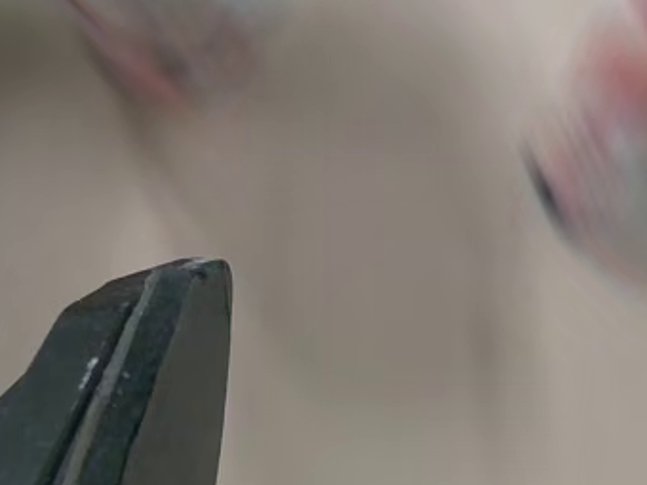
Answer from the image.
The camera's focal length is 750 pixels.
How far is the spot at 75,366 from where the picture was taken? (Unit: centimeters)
7.0 cm
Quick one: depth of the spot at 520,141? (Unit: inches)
12.2 in
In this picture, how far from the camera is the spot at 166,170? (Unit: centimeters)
26.8 cm
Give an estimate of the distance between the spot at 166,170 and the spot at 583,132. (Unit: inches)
6.3 in
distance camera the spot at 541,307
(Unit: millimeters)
259 mm
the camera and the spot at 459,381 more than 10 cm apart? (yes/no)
yes
